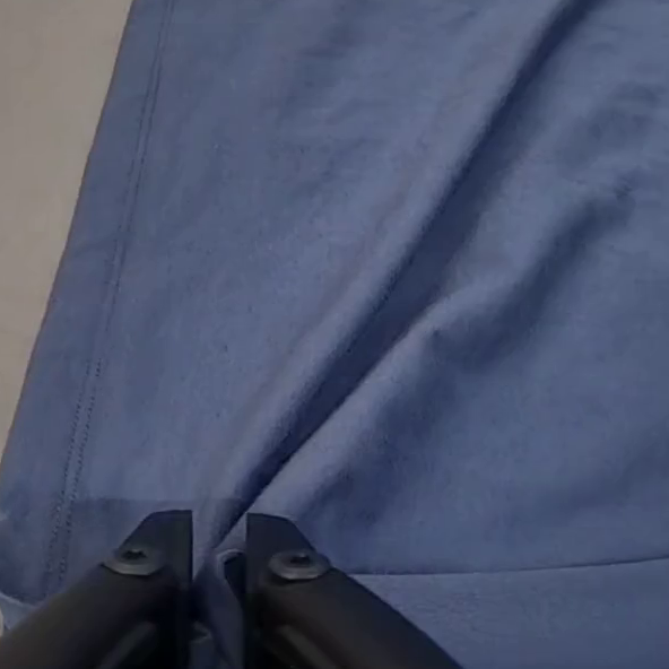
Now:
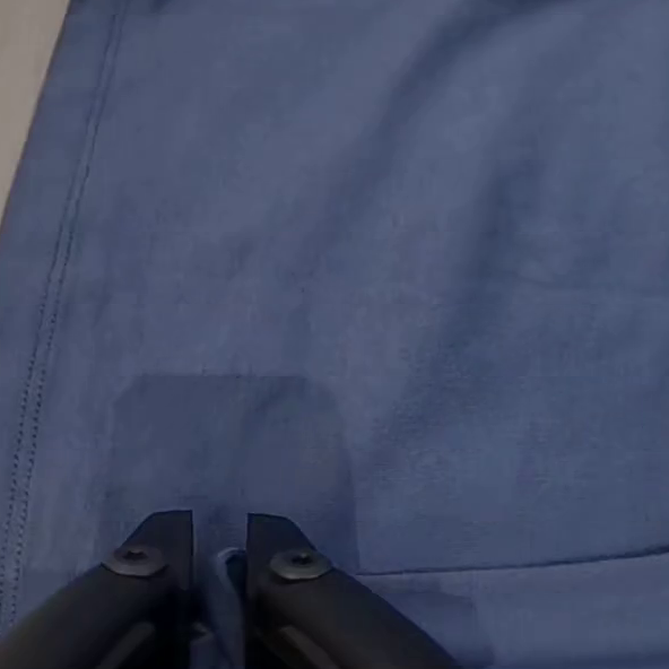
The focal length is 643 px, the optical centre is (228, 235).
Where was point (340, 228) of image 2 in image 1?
out of view
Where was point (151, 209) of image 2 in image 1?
out of view
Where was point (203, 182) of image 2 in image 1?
out of view
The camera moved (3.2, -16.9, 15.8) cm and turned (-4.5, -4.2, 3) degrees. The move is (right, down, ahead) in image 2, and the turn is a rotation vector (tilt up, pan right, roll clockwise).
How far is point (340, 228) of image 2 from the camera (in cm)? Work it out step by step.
Match in image 1: out of view, so can't triangulate
Depth ≈ 14.7 cm
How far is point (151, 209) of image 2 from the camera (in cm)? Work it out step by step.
Match in image 1: out of view, so can't triangulate
Depth ≈ 15.4 cm
